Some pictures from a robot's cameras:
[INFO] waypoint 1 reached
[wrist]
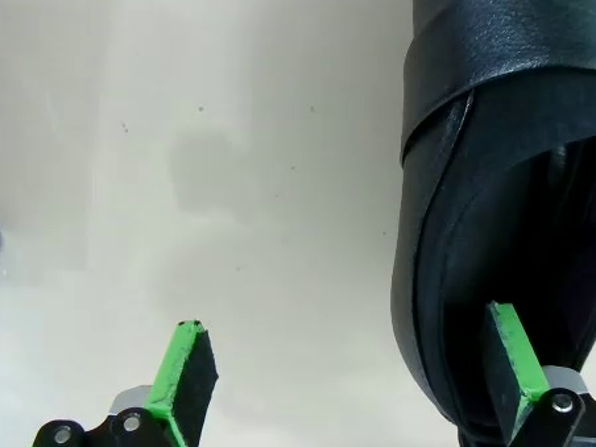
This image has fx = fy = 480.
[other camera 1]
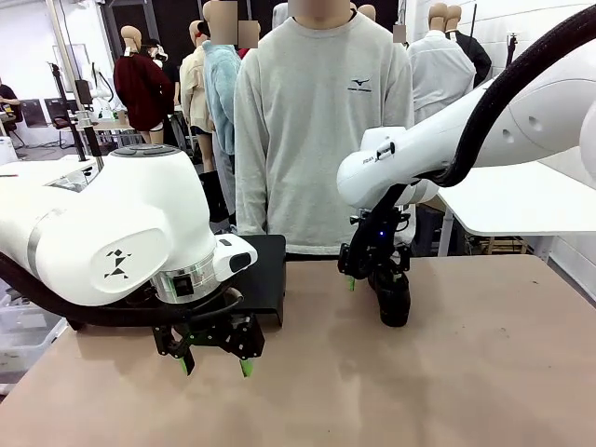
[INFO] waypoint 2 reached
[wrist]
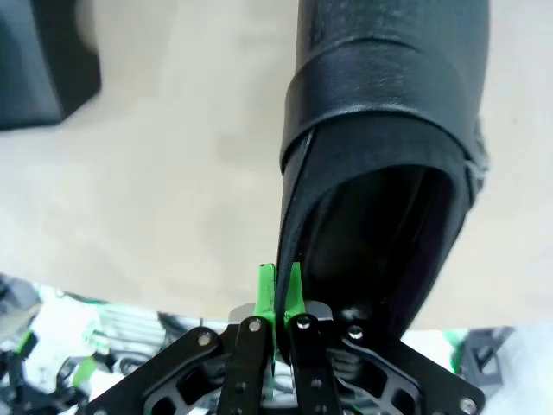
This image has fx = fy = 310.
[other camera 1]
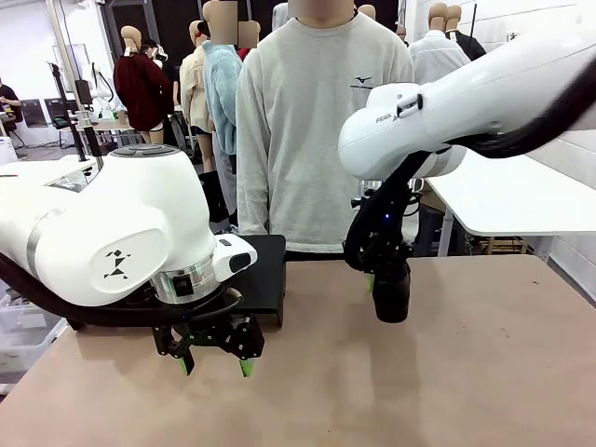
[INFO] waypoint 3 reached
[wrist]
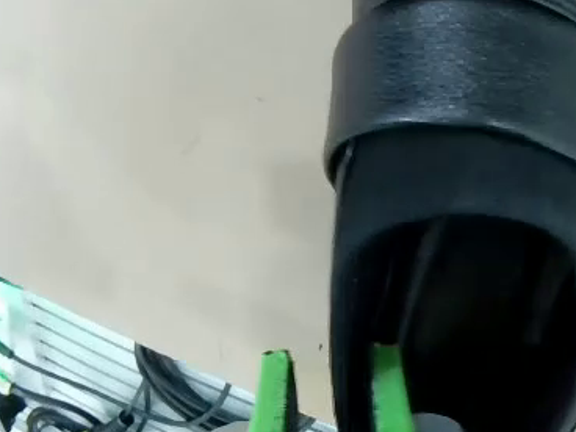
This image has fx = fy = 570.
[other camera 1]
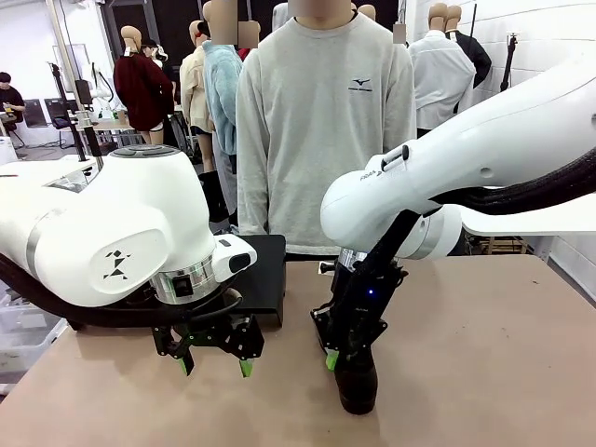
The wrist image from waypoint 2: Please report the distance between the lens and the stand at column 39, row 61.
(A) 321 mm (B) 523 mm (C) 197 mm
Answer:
C
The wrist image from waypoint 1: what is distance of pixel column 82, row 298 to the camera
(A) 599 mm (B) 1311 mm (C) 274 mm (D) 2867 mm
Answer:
C
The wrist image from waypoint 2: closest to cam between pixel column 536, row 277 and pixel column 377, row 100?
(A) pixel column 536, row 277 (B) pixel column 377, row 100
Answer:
B
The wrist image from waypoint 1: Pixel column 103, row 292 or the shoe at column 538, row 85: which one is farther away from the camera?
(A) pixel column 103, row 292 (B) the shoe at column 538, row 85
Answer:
A
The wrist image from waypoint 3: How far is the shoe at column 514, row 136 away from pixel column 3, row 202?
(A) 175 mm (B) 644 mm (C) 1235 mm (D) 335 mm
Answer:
D
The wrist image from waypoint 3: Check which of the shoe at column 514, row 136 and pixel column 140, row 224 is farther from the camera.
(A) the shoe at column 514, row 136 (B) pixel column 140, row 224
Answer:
B
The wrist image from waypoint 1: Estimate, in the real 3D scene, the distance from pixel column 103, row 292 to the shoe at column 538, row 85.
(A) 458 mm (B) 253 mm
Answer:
B
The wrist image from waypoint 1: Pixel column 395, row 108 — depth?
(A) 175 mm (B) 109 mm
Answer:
A
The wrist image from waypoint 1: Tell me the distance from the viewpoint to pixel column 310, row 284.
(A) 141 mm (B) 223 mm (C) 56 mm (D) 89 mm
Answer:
B
